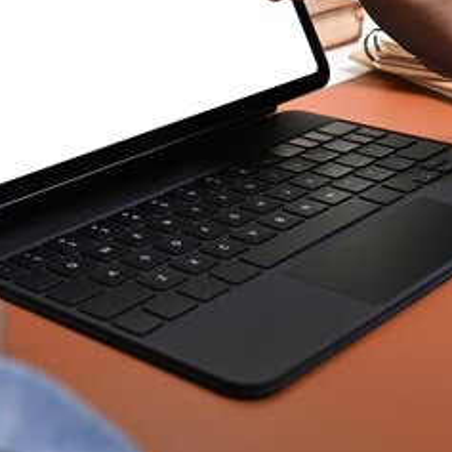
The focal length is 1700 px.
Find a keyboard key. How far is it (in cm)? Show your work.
Position in the image: (308, 233)
Endpoints: (243, 260), (376, 205)
Size in pixels = √((376 - 243)² + (260 - 205)²) = 144 px
True size ≈ 5.9 cm
Depth = focal length · true size / size in pixels = 1700 · 5.9 / 144 = 69.7 cm
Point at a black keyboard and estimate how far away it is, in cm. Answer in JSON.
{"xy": [226, 224], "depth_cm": 70.6}
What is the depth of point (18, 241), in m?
0.698
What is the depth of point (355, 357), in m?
0.617
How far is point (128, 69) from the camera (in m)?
0.773
